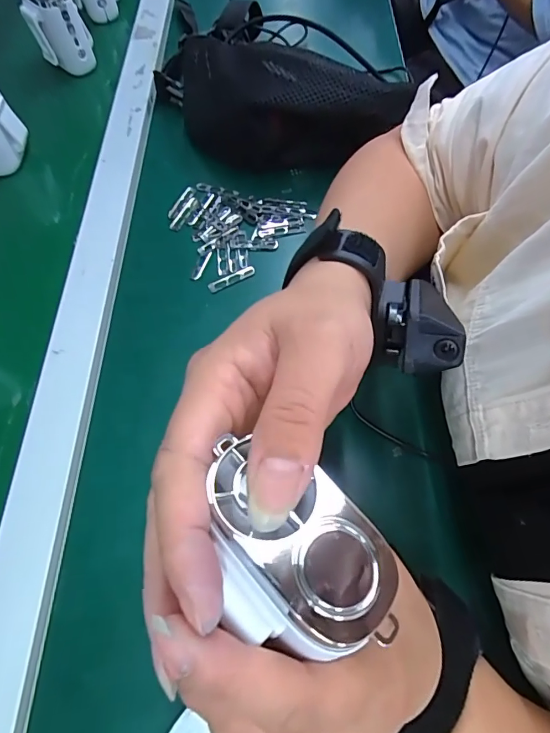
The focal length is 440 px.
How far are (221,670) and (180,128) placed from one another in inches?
19.38

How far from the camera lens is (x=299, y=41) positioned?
518mm

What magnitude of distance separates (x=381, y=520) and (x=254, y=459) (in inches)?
7.46

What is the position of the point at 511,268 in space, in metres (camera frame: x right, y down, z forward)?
(0.123, -0.052, 0.219)

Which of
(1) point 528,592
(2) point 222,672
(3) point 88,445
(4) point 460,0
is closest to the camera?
(2) point 222,672

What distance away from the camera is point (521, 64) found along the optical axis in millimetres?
234

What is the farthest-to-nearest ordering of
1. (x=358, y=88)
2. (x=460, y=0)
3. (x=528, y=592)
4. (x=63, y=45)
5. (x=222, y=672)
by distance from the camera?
(x=460, y=0) > (x=63, y=45) > (x=358, y=88) > (x=528, y=592) > (x=222, y=672)

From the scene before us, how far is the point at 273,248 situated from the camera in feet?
1.300

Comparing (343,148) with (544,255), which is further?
(343,148)

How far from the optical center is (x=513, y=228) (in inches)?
9.01

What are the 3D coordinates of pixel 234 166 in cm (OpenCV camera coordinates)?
(-4.1, -20.5, 43.4)

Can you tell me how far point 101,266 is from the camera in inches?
15.59

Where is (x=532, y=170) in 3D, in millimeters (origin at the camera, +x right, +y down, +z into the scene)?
(129, -99, 208)

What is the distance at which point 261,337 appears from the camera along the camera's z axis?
0.517 feet

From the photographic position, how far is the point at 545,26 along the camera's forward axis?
54.0 cm

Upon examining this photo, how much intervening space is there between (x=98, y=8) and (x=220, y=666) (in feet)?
2.395

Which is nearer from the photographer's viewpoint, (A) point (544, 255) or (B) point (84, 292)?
(A) point (544, 255)

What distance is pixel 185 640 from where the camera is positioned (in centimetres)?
11.9

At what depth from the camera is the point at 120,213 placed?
0.425 m

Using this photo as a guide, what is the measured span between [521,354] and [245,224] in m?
0.281

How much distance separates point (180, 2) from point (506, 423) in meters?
0.652

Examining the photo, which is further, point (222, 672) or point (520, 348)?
point (520, 348)

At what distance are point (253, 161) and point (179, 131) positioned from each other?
0.354 feet
